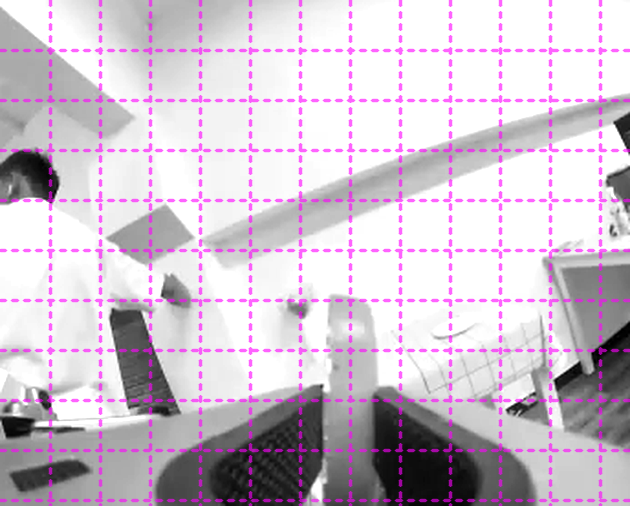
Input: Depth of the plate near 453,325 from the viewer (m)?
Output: 0.876
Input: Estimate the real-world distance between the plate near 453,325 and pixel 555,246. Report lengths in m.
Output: 0.893
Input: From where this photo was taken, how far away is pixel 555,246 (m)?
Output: 1.151
